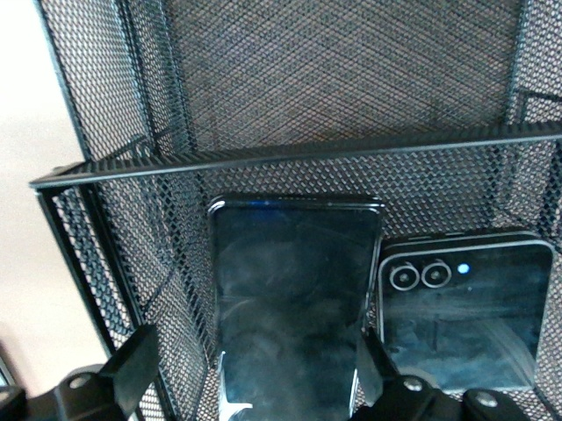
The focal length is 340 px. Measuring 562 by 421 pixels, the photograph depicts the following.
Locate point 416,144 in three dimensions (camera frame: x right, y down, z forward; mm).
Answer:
(42, -21, 107)

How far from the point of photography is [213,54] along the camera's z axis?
24.0cm

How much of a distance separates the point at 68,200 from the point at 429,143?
13.0 centimetres

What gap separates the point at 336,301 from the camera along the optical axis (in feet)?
0.487

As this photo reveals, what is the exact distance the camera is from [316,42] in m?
0.235

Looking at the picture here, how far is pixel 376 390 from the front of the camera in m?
0.119

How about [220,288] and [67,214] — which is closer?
[67,214]

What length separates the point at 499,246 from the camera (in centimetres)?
13.7

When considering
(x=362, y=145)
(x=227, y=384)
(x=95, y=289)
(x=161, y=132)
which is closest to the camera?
(x=362, y=145)

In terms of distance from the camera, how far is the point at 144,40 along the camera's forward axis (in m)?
0.200

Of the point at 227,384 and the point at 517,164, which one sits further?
the point at 517,164

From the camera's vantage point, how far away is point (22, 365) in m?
0.370

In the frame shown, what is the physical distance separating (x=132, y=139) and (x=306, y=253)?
11.3 centimetres

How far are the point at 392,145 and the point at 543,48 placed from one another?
0.180 meters

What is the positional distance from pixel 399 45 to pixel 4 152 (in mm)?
318

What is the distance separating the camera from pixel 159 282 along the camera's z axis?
7.71 inches

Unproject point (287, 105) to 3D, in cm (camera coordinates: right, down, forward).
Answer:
(0.3, -7.9, 25.3)

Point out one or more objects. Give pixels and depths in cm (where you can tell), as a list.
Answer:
- mesh basket [114, 132]
- small squarish black phone [462, 311]: 14.8 cm
- long black slab [293, 306]: 15.1 cm
